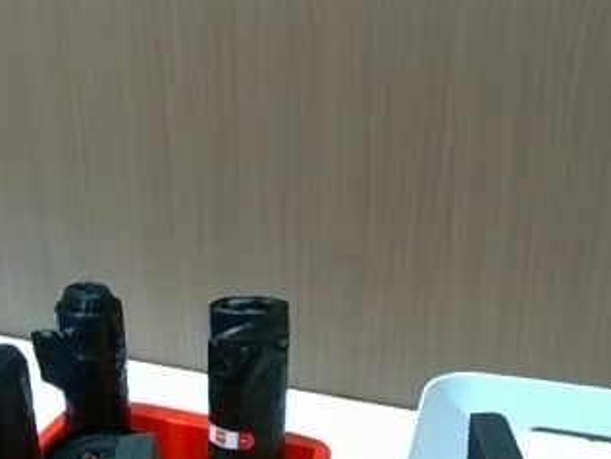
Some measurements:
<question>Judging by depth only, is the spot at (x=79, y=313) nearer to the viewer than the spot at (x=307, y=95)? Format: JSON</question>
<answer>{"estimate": true}</answer>
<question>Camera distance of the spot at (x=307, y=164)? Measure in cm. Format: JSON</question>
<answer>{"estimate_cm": 59.2}</answer>
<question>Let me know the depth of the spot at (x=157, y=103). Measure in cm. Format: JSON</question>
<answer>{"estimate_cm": 61.3}</answer>
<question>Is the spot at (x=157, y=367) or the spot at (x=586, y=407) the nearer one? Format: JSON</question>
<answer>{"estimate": "spot at (x=586, y=407)"}</answer>
